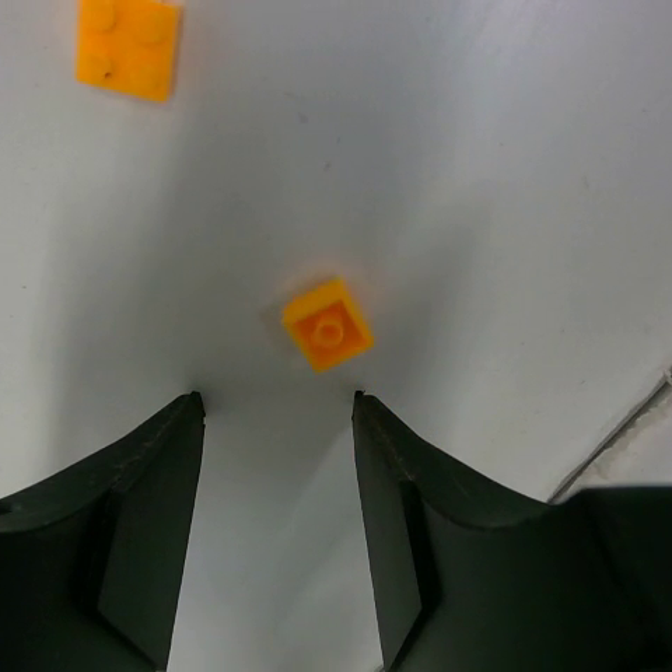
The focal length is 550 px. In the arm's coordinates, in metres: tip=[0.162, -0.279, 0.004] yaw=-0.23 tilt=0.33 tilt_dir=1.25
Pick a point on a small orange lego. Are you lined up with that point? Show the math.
Small orange lego: at (325, 322)
Where the gripper would land: (275, 401)
Error right in the image ≈ 0.013 m
Error up in the image ≈ 0.028 m
Image right, in the arm's axes = (cos(yaw), sin(yaw)) = (cos(-0.23), sin(-0.23)) = (0.974, -0.228)
Image up, in the arm's axes = (-sin(yaw), cos(yaw)) = (0.228, 0.974)
Move = error right × image right + error up × image up = 0.013 × (0.974, -0.228) + 0.028 × (0.228, 0.974) = (0.019, 0.024) m
Goal = tip + move = (0.162, -0.279) + (0.019, 0.024) = (0.181, -0.255) m
Length of the move = √(0.019² + 0.024²) = 0.031 m
Lined up (within 0.02 m)? 0.031 ≥ 0.02, so no
